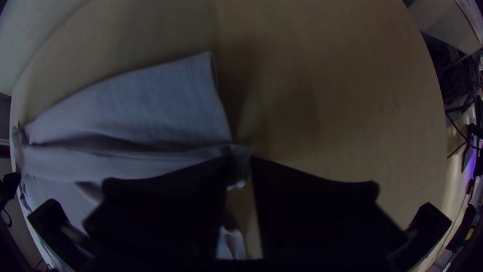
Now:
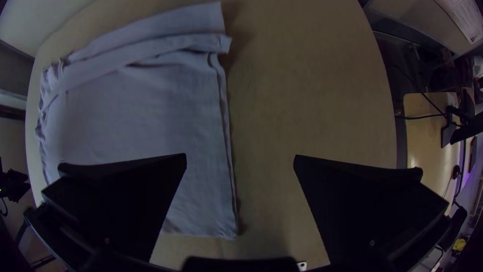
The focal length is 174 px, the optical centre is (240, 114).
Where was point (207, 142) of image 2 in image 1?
out of view
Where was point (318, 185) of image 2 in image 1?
on the gripper
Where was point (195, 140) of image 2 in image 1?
out of view
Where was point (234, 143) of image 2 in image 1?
out of view
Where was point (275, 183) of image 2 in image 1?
out of view
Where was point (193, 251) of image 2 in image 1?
out of view
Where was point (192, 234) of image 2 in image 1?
out of view
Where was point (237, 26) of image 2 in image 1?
[253, 119]
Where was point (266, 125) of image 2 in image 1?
out of view
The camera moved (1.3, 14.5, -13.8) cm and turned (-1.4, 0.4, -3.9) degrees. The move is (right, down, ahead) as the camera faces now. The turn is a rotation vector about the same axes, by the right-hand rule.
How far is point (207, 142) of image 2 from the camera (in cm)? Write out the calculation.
In image 1: out of view, so can't triangulate
Depth by eye: about 23.7 cm
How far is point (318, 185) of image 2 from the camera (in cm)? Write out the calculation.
In image 1: it moves with the camera, so can't triangulate
Depth by eye: about 7.7 cm
